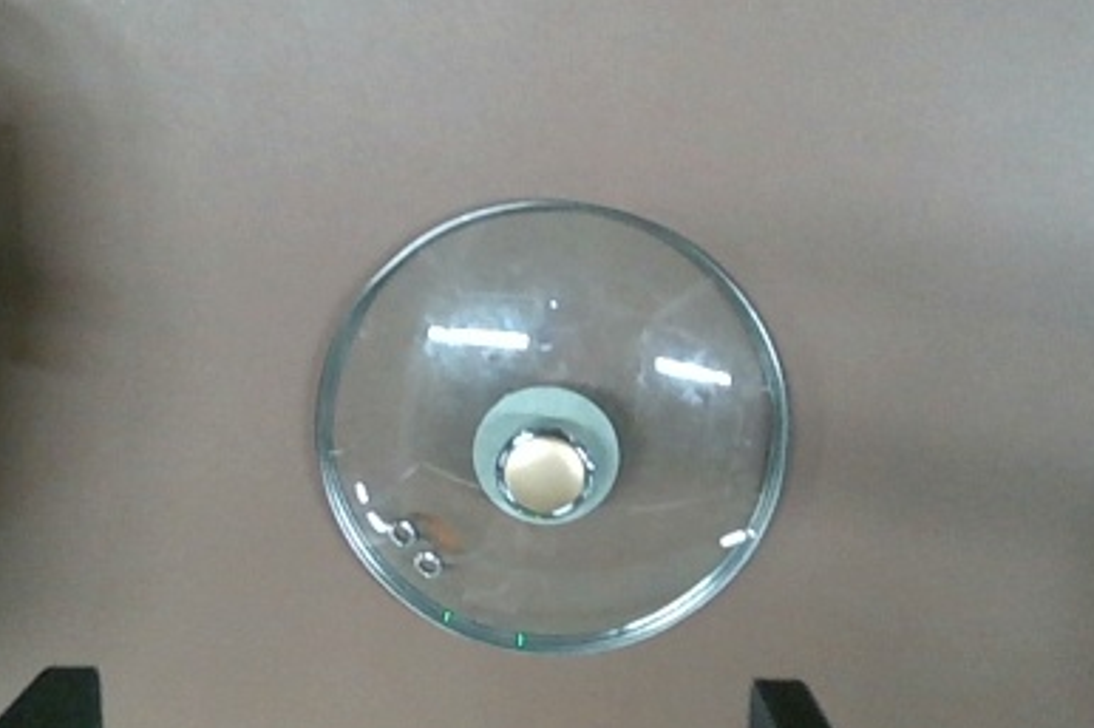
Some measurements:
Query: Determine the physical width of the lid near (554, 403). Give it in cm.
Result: 24.1 centimeters
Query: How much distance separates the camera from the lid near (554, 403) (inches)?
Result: 20.9 inches
